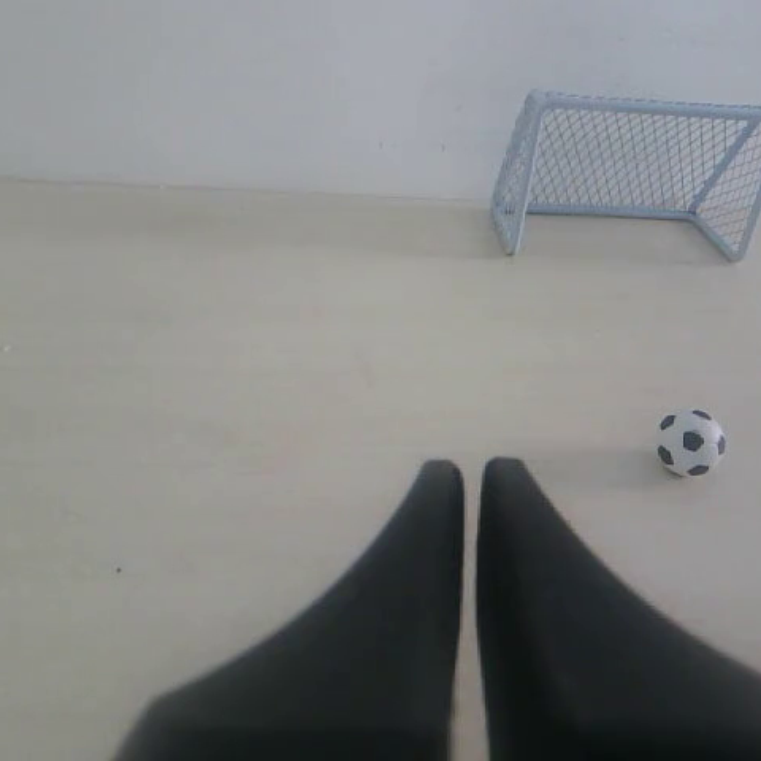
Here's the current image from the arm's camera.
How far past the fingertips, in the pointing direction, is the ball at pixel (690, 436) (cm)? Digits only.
25.5

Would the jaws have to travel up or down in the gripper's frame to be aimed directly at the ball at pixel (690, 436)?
down

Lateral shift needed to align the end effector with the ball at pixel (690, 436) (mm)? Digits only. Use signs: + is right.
108

